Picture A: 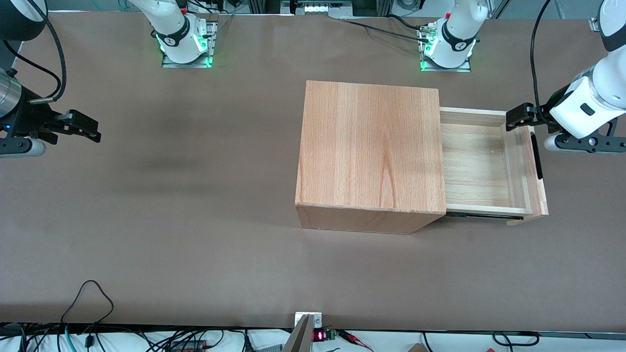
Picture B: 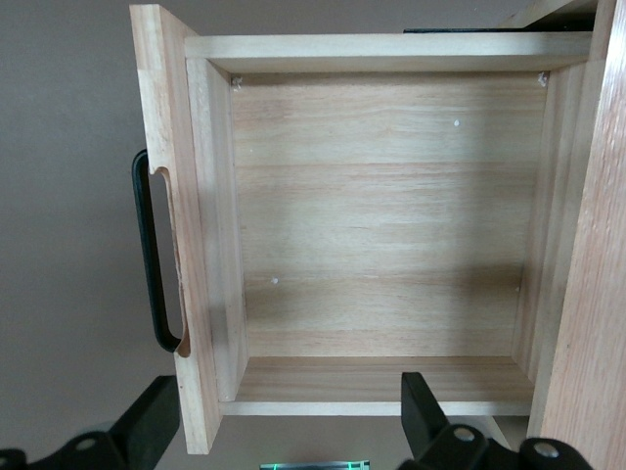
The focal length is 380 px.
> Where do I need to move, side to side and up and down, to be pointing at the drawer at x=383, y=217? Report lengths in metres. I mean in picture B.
0.072 m right; 0.044 m up
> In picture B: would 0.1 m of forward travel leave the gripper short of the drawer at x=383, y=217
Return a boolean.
True
